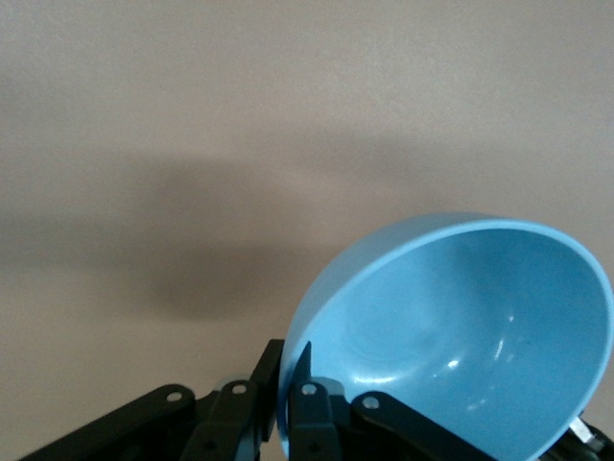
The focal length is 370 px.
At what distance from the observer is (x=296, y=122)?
28.5cm

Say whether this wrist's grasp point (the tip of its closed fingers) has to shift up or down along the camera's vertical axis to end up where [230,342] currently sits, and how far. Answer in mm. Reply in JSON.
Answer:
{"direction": "down", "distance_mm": 37}

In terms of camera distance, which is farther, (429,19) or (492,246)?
(429,19)

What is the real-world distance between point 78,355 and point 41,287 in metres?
0.068

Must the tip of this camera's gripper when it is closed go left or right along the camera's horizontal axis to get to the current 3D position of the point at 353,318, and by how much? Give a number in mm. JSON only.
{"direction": "right", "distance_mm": 30}

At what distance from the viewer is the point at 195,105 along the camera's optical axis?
263mm

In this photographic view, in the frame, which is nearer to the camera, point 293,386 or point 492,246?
point 293,386

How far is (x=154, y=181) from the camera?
10.82 inches

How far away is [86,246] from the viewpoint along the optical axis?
0.916ft

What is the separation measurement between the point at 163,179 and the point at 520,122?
31.0 centimetres

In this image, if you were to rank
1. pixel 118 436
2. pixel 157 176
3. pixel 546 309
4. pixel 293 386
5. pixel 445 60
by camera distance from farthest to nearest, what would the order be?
pixel 445 60
pixel 157 176
pixel 546 309
pixel 293 386
pixel 118 436

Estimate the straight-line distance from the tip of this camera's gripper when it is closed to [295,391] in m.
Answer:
0.048

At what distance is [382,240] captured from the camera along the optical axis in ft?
0.407

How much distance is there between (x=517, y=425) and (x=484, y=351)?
32 millimetres

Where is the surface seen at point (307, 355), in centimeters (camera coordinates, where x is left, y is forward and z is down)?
(0.1, 13.1, 4.3)

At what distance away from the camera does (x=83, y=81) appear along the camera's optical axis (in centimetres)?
24.2

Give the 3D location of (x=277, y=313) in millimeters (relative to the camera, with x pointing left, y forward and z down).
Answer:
(30, 341, 72)

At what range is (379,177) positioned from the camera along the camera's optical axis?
31.8 cm

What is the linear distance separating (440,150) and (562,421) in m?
0.231

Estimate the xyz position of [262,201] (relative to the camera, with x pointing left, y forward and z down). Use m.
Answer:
(0.038, 0.301, -0.027)

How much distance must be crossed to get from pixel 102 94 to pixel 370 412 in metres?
0.256

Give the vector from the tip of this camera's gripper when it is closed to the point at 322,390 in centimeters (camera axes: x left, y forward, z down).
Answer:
(-1.4, -4.5, -1.2)

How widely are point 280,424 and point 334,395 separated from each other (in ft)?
0.089

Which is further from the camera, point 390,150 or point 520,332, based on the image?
point 390,150

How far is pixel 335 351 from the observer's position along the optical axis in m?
0.171

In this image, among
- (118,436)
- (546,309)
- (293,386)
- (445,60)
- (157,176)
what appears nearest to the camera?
(118,436)

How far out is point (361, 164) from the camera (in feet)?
1.018
